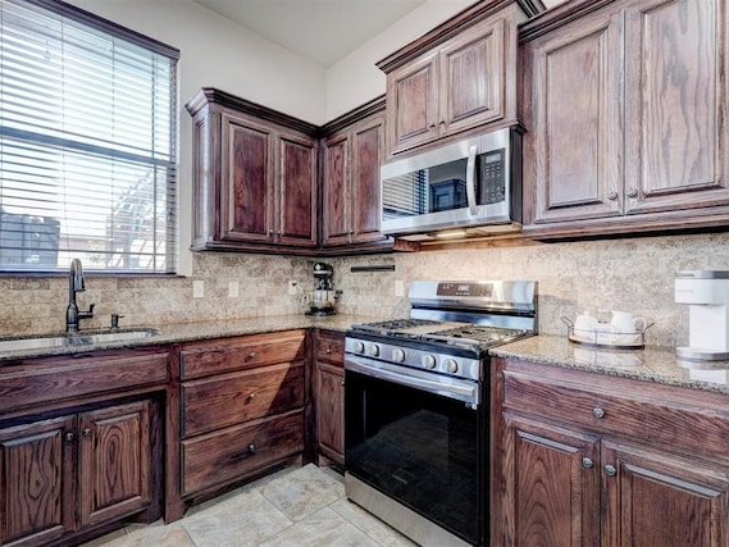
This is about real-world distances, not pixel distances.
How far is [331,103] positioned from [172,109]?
4.65ft

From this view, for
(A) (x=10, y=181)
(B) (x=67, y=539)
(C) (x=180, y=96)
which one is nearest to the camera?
(B) (x=67, y=539)

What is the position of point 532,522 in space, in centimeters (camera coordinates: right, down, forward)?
(65, 96, 147)

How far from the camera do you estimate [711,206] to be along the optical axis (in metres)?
1.35

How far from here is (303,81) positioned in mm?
3276

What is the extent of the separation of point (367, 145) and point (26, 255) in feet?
6.83

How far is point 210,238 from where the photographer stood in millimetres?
2343

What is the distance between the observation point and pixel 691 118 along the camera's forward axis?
4.52 feet

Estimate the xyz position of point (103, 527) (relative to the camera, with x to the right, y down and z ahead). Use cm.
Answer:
(-124, 120, 175)

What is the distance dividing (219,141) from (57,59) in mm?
945

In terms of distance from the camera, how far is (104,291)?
2.17m

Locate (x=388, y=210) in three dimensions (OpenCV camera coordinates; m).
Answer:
(0.15, -0.38, 2.29)

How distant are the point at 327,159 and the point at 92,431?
220cm

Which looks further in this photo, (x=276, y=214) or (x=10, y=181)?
(x=276, y=214)

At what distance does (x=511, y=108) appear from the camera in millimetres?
1759

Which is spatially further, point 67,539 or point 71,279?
point 71,279

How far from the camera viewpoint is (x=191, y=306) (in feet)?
8.29

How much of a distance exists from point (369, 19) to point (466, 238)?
1860 millimetres

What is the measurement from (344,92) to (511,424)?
9.59ft

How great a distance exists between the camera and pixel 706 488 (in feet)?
3.71

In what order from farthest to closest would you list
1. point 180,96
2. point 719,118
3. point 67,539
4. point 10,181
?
1. point 180,96
2. point 10,181
3. point 67,539
4. point 719,118

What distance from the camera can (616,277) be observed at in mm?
1809

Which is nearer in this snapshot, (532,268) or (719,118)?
(719,118)
